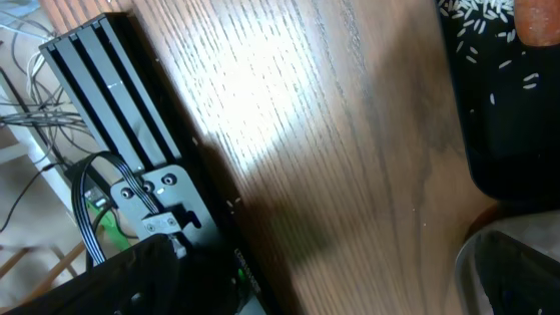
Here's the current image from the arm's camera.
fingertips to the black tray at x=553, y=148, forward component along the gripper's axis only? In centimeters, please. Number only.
11.2
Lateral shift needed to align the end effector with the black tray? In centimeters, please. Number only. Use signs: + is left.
-15.0
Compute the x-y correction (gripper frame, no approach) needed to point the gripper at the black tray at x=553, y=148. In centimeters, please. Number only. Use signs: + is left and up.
[-15.0, -2.7]
